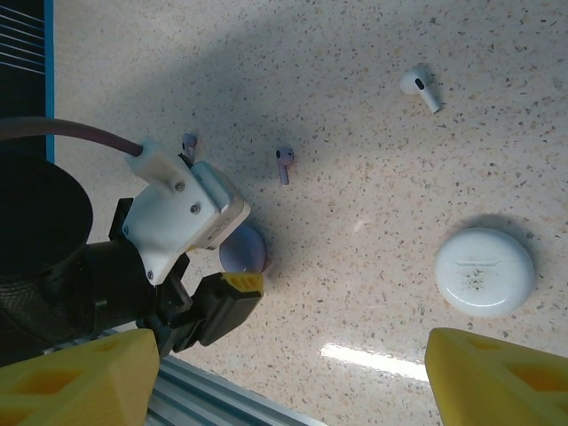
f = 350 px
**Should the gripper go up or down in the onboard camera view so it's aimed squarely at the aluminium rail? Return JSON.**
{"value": "down"}

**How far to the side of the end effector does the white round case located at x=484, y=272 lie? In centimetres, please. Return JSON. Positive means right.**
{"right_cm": 10.4}

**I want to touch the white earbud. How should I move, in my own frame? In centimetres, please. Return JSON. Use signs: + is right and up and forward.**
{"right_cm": 8.1, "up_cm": 4.9, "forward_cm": 15.9}

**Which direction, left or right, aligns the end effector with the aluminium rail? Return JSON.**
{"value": "left"}

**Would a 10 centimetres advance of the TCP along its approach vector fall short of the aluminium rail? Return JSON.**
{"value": true}

